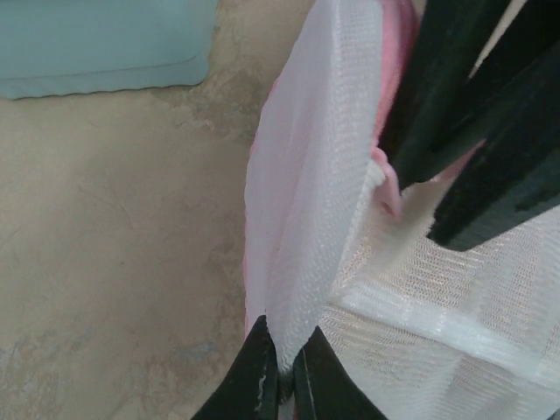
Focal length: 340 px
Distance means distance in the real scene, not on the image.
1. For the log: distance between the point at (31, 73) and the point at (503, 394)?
44.0 centimeters
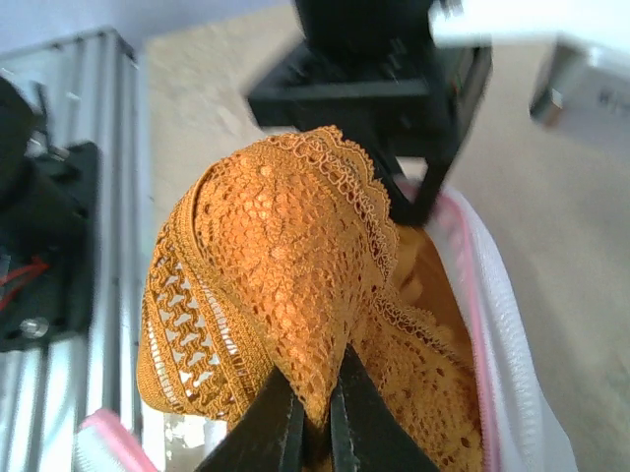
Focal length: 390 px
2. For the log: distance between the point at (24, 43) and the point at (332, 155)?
58.9 centimeters
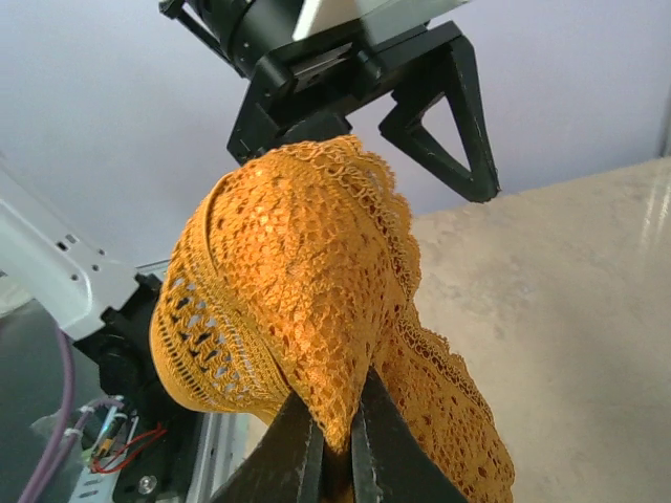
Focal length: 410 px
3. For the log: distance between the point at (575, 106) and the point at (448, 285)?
36.7 centimeters
